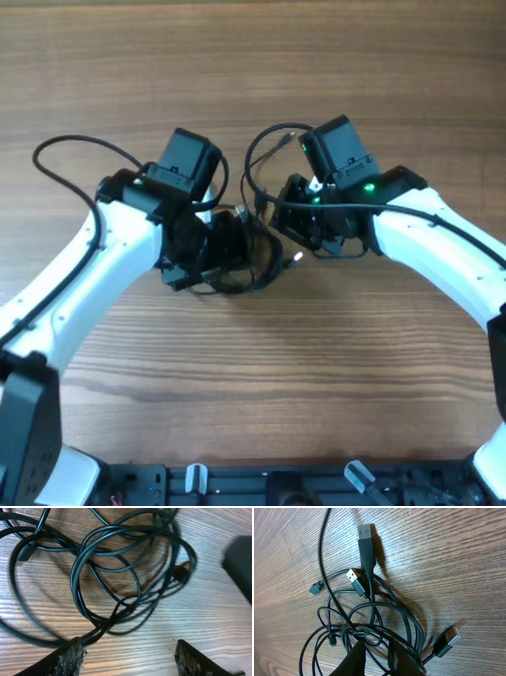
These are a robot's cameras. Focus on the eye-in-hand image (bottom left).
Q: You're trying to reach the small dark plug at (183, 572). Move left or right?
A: right
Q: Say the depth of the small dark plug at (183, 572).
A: roughly 7.1 inches
